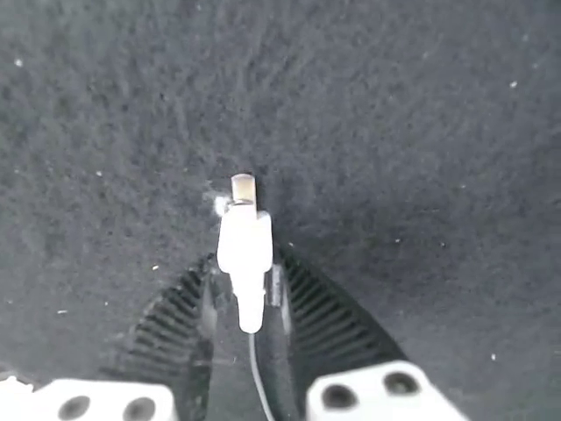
distance camera the held plug at pixel x=244, y=236
Around 0.110 metres.
Is the spot at x=65, y=25 nearer the camera than the spot at x=70, y=307, or is it the reverse?
The spot at x=65, y=25.
Please tell me the depth of the spot at x=191, y=300 as seen from the camera.
Around 0.102 metres.
